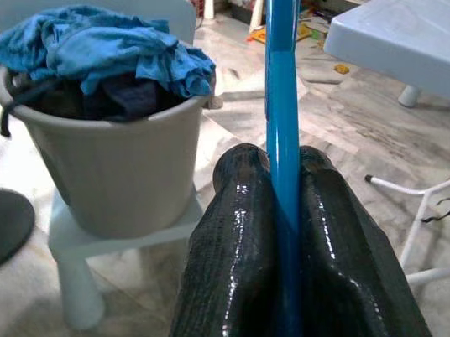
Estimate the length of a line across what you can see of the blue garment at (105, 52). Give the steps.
True span ~ 31.4 cm
Edge pixels: (2, 33), (210, 73)
Span in pixels = sqrt((210 - 2)**2 + (73 - 33)**2) = 212 px
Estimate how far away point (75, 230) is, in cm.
63.6
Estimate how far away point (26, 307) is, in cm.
80.0
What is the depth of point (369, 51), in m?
0.405
